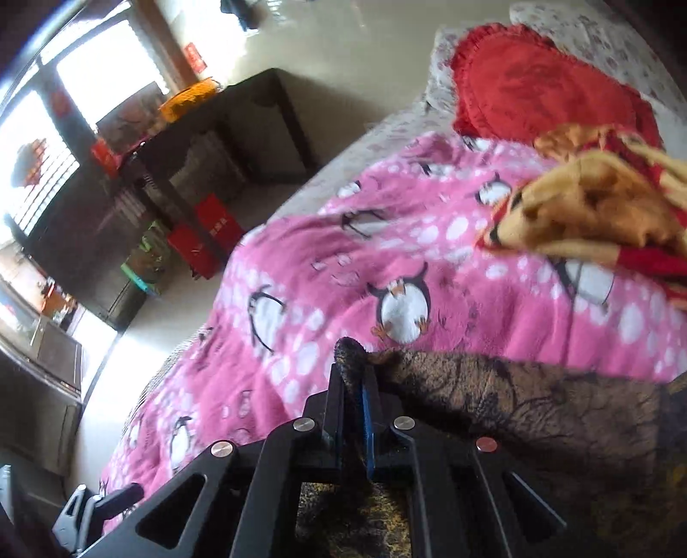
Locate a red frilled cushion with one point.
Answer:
(536, 86)

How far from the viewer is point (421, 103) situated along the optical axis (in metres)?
0.551

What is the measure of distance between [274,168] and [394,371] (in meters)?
1.935

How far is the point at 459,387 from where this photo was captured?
9.9 cm

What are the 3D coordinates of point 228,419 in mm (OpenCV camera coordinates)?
(-84, 82, 163)

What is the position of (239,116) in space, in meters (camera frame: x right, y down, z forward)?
(-0.725, -1.282, 1.363)

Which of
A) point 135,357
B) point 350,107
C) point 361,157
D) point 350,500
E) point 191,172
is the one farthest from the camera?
point 191,172

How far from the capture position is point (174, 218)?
1.517 m

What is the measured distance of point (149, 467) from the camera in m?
0.167

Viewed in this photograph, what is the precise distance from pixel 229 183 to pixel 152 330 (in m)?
1.290

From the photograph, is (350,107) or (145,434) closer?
(145,434)

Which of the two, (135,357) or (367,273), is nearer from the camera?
(367,273)

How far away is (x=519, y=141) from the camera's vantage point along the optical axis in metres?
0.290

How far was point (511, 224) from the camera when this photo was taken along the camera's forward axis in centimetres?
11.8

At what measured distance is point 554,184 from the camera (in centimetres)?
11.5

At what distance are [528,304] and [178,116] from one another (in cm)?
140.6

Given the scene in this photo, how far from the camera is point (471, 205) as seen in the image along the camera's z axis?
0.186 meters

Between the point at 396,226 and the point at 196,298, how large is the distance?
1.369 meters
